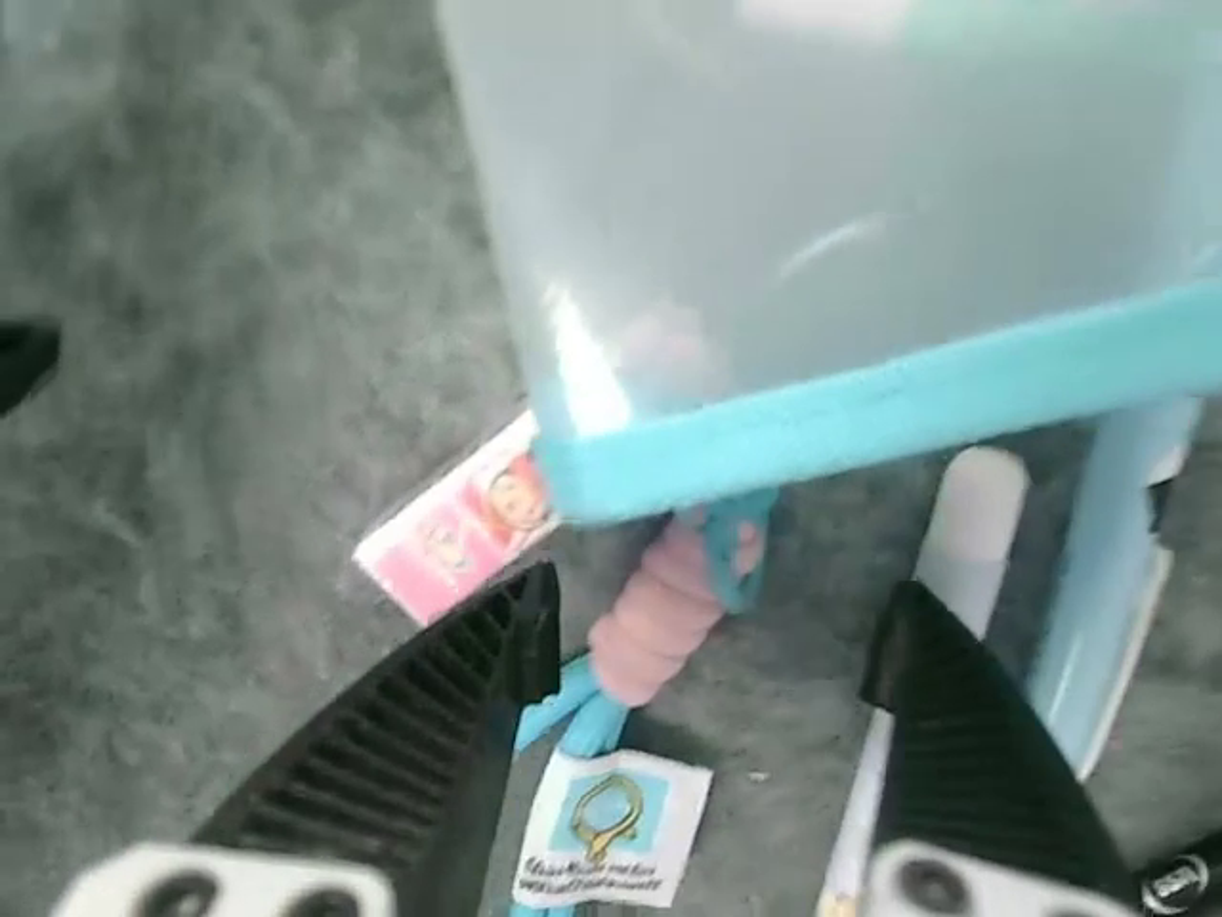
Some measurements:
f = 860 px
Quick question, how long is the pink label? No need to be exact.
3 cm
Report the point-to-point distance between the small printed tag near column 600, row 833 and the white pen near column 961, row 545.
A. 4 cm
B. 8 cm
B. 8 cm
